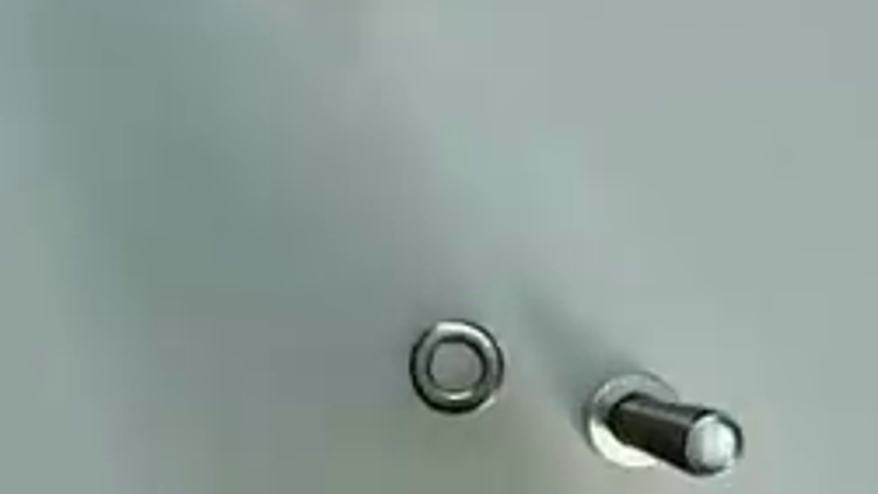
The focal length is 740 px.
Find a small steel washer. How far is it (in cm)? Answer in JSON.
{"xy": [449, 338], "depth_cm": 15.8}
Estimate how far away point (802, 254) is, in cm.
16.2
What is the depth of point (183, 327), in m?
0.158
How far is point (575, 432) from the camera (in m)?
0.155
